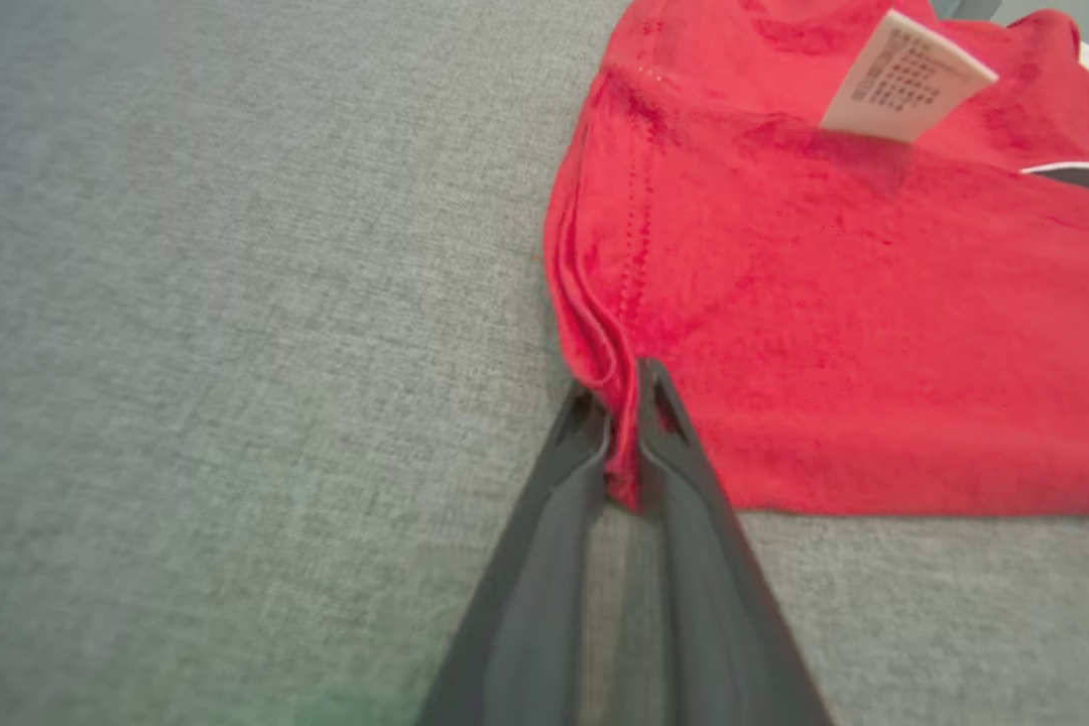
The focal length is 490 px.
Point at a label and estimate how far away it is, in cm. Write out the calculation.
Pixel: (914, 77)
Endpoints: (886, 138), (944, 37)
Size in the image = sqrt((944 - 886)**2 + (138 - 37)**2) = 116 px
Actual size ~ 2.8 cm
Depth = focal length * actual size / size in the image = 490 * 2.8 / 116 = 11.8 cm
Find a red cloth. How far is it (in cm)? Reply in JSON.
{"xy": [941, 326], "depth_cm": 11.2}
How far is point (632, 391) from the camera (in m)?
0.090
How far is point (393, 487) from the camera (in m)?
0.080
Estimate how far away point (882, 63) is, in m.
0.117
